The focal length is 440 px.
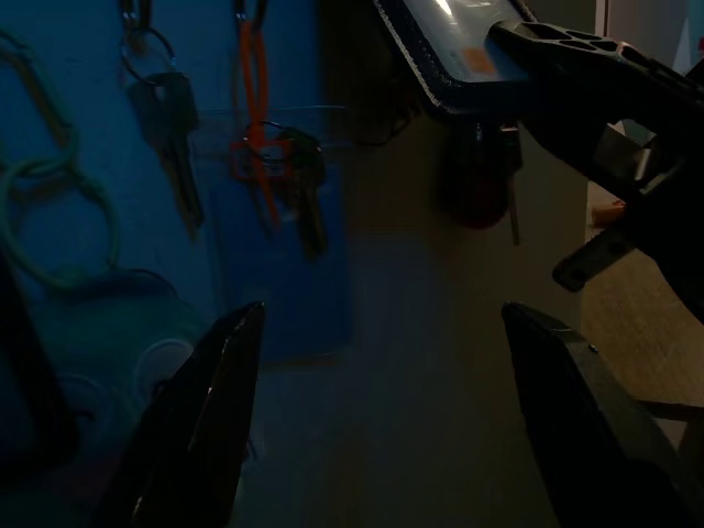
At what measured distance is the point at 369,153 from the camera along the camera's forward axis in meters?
0.227

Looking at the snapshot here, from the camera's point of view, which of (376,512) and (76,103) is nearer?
(76,103)

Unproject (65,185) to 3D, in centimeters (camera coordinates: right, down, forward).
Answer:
(-10.1, -2.8, 15.2)

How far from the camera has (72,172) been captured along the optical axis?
0.153m

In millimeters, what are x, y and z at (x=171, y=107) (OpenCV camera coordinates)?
(-70, -61, 168)

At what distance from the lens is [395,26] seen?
157 millimetres

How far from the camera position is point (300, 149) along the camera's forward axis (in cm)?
19.4

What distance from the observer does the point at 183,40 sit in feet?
0.543

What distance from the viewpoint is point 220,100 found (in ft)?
0.583

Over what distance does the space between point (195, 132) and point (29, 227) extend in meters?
0.068

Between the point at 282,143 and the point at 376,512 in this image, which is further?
the point at 376,512

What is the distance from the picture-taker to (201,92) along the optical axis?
17.3 cm

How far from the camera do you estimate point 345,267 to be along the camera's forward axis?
231 mm

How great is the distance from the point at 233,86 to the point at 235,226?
58 millimetres

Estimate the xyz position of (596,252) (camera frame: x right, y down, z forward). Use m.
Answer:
(0.099, -0.005, 0.176)

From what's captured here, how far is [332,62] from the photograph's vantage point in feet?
0.675

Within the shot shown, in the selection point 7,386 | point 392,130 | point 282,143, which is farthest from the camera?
point 392,130

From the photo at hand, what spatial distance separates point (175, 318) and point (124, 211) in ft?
0.150

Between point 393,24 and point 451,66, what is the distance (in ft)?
0.094

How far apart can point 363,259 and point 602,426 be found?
0.580 ft

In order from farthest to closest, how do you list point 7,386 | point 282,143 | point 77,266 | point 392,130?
point 392,130, point 282,143, point 77,266, point 7,386

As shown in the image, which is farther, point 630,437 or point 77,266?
point 77,266

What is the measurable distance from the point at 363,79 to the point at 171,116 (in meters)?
0.097
